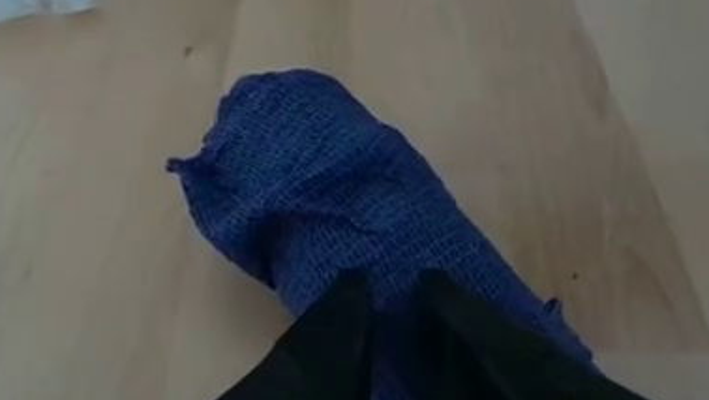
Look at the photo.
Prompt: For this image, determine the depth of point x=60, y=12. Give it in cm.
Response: 22.5

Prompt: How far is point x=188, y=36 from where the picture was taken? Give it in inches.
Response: 8.4

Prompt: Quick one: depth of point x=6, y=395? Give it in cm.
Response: 13.4

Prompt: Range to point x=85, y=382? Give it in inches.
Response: 5.4

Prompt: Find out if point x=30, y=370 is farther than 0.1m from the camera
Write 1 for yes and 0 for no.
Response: 1

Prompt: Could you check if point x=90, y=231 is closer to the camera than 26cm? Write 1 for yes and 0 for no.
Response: 1

